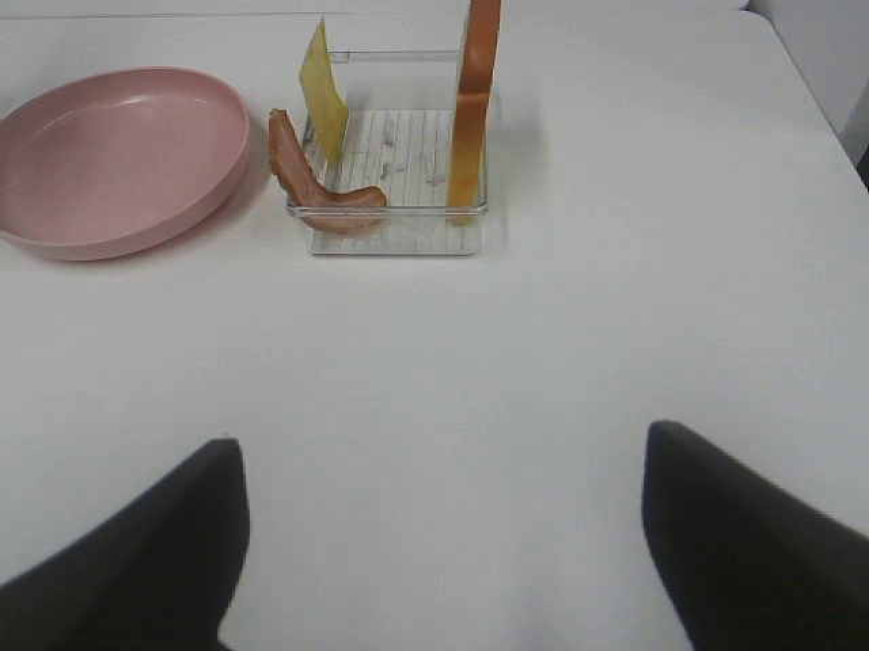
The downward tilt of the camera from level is 53°.
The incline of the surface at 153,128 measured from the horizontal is 1°.
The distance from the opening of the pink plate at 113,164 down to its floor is 0.9in.
